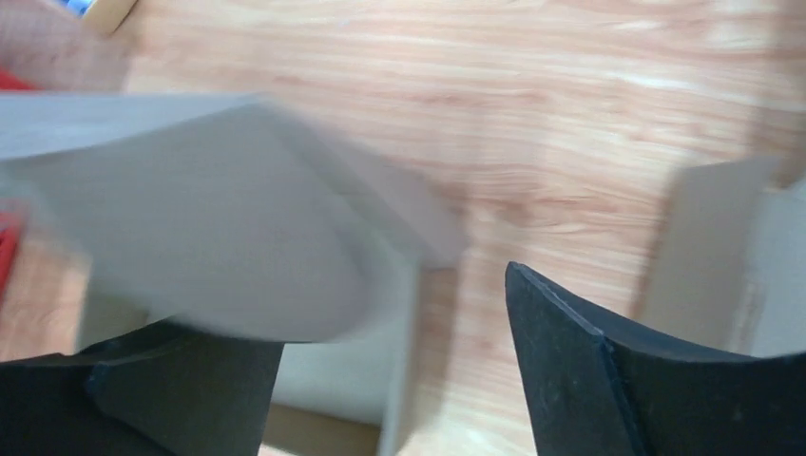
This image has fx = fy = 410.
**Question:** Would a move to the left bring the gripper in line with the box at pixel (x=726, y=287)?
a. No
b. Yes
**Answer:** a

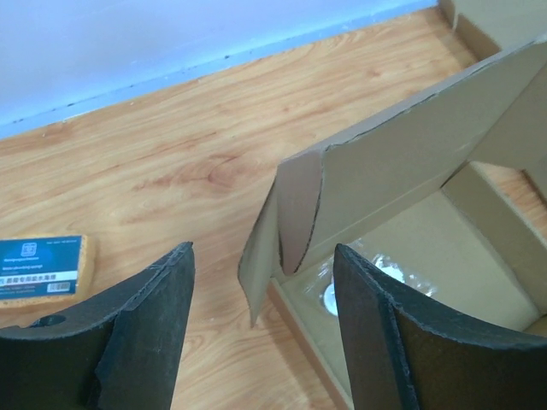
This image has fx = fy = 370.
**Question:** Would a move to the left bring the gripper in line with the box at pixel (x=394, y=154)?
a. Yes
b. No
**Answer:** b

